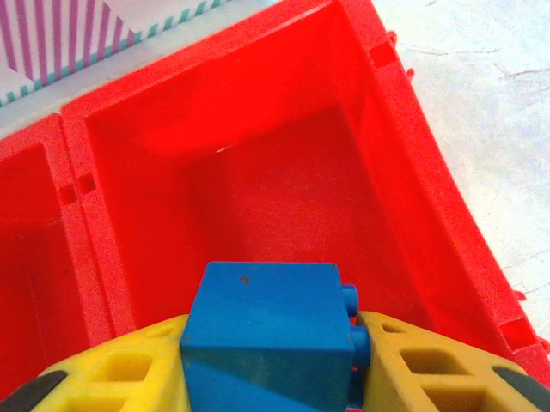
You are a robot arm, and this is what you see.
**Question:** From where the camera sits, does pixel column 254, row 392 lie nearer than pixel column 198, row 147?
**Answer:** yes

**Question:** What's the z-distance of the blue brick at pixel column 262, row 330 from the camera?
**Answer:** 7.5 centimeters

**Question:** Please estimate how far the blue brick at pixel column 262, row 330 lies from pixel column 198, row 147.
**Answer:** 12.9 centimeters

**Question:** What's the camera's distance to pixel column 299, row 27?
**Answer:** 11.8 centimeters

**Question:** Pixel column 381, row 261 is further than pixel column 227, row 296 by how much?
**Answer:** 8.4 centimeters

**Question:** What's the depth to pixel column 491, row 327?
**Answer:** 9.3 centimeters

**Question:** Work out how far pixel column 417, row 22 is from pixel column 491, row 327.
**Answer:** 16.5 centimeters

